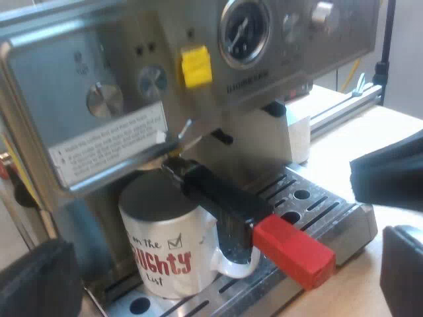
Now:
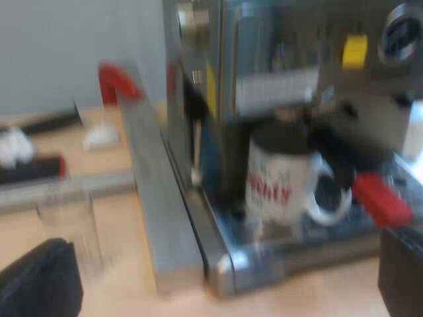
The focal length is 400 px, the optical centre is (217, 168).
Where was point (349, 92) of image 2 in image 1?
[211, 119]
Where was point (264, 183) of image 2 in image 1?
[156, 258]
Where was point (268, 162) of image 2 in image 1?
[150, 232]
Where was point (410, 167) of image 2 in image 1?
[305, 174]
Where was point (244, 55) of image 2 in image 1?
[45, 114]
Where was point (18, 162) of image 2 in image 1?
out of view
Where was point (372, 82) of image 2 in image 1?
[233, 100]
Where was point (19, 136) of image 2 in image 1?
out of view
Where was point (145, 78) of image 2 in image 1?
out of view
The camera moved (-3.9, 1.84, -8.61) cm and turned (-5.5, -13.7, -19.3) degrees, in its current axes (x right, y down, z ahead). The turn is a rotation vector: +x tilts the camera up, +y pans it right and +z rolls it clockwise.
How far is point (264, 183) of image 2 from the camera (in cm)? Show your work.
Same point in image 1: (156, 258)
Lens distortion: small
With the camera's turn undone = (156, 258) rotated by (5.5, 13.7, 19.3) degrees = (231, 209)
Shift in x = 231 − 264 = -33 px
Pixels from centre = 231 − 217 = 14 px
Depth = (focal length × move right − pixels from centre × move ahead) ÷ shift = (400 × (-3.9) − 14 × (-8.61)) ÷ (-33) = (-1560 − (-120.54)) ÷ (-33) = -1439.46 ÷ (-33) = 43.6 cm
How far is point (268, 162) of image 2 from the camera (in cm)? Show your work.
Same point in image 1: (150, 232)
Lens distortion: small
With the camera's turn undone = (150, 232) rotated by (5.5, 13.7, 19.3) degrees = (234, 184)
Shift in x = 234 − 268 = -34 px
Pixels from centre = 234 − 217 = 17 px
Depth = (focal length × move right − pixels from centre × move ahead) ÷ shift = (400 × (-3.9) − 17 × (-8.61)) ÷ (-34) = (-1560 − (-146.37)) ÷ (-34) = -1413.63 ÷ (-34) = 41.6 cm
